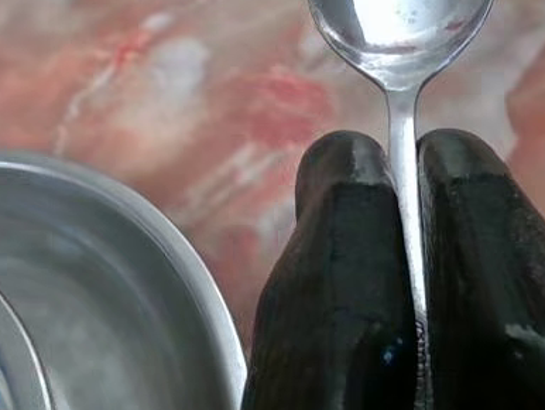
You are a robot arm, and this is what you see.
Q: The spot at pixel x=456, y=222 and the spot at pixel x=6, y=30: distance, in millimeters? Say it as you would aloud.
A: Two hundred forty-one millimetres
Q: When you look at this picture and think about how far things are from the camera, which would you say is nearer, the spot at pixel x=345, y=151 or the spot at pixel x=6, y=30?
A: The spot at pixel x=345, y=151
Q: distance from camera to the spot at pixel x=10, y=255, in millimeters? Say it as you would aloud.
A: One hundred seventy-nine millimetres
Q: Can you measure the spot at pixel x=345, y=151 to the spot at pixel x=178, y=143, in millimeters? Say it as you would aloud.
A: One hundred twenty-five millimetres
Q: Which object lies further away from the lens, the spot at pixel x=456, y=222 or the spot at pixel x=249, y=109?
A: The spot at pixel x=249, y=109
Q: Taking depth into account, what's the distance between the spot at pixel x=10, y=255 and the spot at pixel x=249, y=109, in millimeters? Say it as you would aloud.
A: Ninety millimetres
Q: Along the viewing direction, how far away is the spot at pixel x=109, y=283, in millimeters? Say it as you would aloud.
A: One hundred sixty-nine millimetres
Q: Please tell me the depth of the spot at pixel x=178, y=143 as seen from the camera. [millimeters] Say it as you would aloud.
A: Two hundred two millimetres
